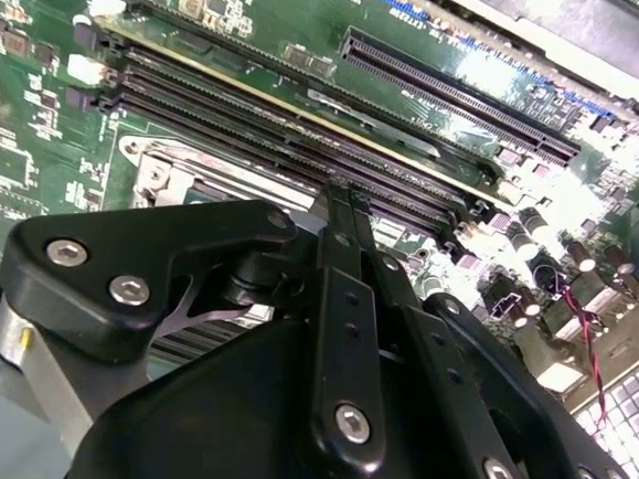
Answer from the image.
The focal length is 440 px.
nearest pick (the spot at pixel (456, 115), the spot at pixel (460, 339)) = spot at pixel (460, 339)
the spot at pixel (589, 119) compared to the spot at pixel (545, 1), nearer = spot at pixel (545, 1)
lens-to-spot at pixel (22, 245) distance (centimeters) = 6.8
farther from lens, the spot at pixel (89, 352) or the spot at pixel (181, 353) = spot at pixel (181, 353)
